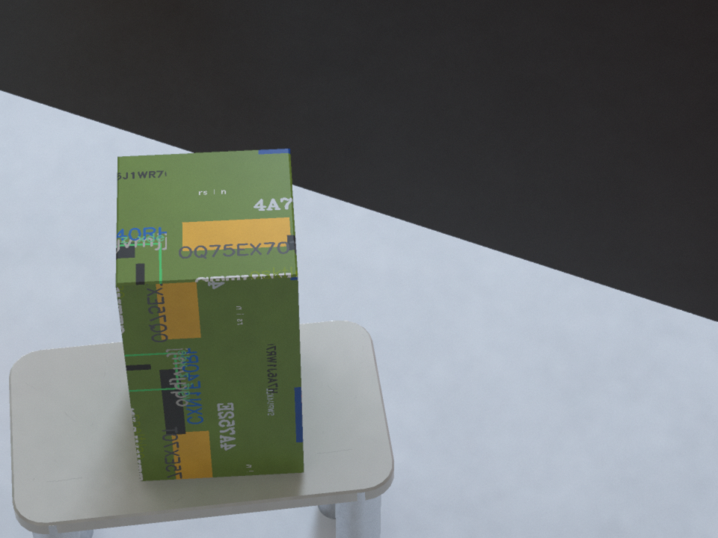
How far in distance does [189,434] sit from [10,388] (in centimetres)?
10.3

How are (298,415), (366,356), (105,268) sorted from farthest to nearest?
1. (105,268)
2. (366,356)
3. (298,415)

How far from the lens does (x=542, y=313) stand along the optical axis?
114.3 cm

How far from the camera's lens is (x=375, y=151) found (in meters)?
2.370

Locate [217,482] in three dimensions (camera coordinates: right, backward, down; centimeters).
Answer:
(-6.0, -90.8, 9.1)

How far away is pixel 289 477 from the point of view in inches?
35.80

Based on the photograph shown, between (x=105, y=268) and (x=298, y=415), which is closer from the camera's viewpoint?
(x=298, y=415)

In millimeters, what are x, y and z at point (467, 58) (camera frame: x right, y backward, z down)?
(127, -2474, -245)

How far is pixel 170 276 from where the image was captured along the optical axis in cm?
81.7

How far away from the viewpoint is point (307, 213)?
119.3 cm

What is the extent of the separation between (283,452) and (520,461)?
211 mm

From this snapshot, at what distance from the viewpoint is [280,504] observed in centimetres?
90.4

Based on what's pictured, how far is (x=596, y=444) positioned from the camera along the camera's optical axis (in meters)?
1.083

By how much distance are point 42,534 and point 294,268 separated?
17.6cm

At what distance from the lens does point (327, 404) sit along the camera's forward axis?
3.071ft

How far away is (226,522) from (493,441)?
143 millimetres

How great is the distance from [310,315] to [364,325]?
30 mm

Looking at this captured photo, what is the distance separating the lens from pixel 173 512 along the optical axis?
35.36 inches

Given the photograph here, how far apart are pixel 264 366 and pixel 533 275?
33.5 centimetres

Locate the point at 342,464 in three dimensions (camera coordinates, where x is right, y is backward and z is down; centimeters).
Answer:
(-0.7, -91.4, 8.4)

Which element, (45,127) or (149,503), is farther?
(45,127)

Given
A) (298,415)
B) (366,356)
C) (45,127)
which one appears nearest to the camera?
(298,415)

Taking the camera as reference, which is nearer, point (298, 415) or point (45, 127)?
point (298, 415)
